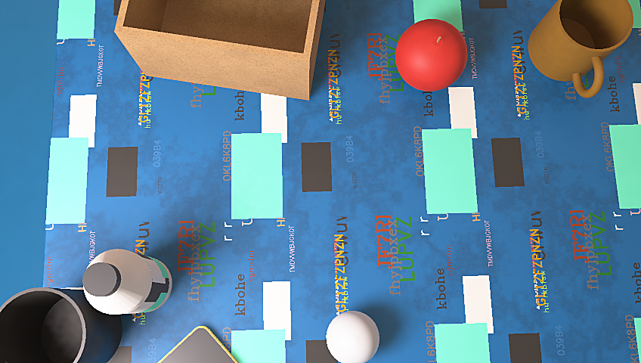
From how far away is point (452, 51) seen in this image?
2.185ft

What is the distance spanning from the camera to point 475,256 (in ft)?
2.277

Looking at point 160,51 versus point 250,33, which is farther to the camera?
point 250,33

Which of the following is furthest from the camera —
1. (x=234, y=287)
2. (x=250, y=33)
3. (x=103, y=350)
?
(x=250, y=33)

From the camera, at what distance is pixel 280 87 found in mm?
698

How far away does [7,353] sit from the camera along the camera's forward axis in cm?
58.3

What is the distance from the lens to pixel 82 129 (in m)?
0.715

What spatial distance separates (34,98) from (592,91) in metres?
1.405

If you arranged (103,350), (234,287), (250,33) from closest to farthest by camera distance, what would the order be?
(103,350) → (234,287) → (250,33)

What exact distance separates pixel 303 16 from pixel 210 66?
5.86 inches

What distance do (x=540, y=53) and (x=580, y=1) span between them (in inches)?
2.92

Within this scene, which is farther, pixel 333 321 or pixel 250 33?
pixel 250 33

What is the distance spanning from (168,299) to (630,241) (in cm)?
53.5

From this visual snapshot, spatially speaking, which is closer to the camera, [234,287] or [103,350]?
[103,350]

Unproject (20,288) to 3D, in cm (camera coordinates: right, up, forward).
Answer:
(-74.4, -26.5, 149.6)

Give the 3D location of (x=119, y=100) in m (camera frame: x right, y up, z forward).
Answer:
(-0.240, 0.097, 0.723)

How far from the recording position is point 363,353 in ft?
2.037

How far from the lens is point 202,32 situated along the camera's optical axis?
739 mm

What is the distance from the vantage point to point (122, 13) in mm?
616

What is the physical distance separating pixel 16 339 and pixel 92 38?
0.359m

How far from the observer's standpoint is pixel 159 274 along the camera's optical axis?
630 millimetres

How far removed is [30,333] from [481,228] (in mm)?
508

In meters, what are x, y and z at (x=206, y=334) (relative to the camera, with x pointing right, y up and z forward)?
(-0.125, -0.168, 0.663)
